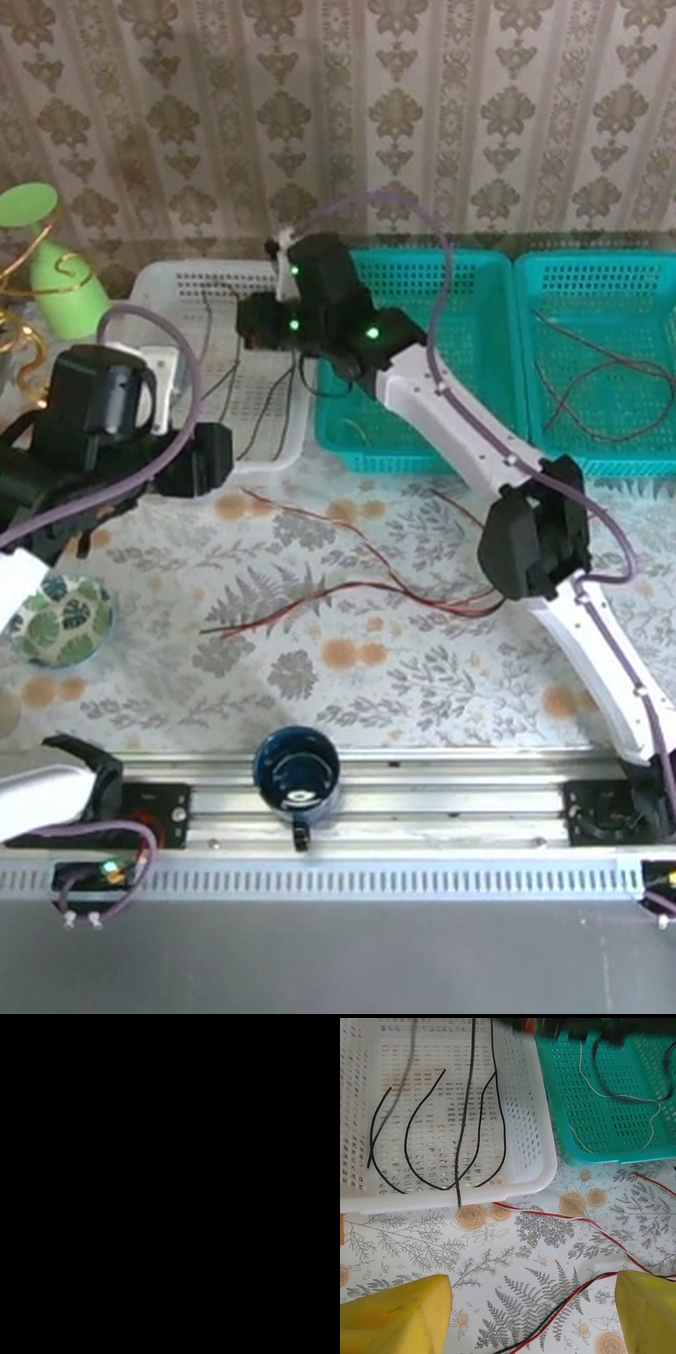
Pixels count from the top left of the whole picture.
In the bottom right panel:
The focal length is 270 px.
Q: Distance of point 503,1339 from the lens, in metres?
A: 0.334 m
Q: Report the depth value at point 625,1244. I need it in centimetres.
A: 38.7 cm
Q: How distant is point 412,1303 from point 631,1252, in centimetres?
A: 37.9 cm
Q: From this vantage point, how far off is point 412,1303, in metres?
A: 0.073 m
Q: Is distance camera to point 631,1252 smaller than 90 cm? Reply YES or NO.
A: YES
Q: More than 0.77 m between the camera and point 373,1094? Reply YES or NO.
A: NO
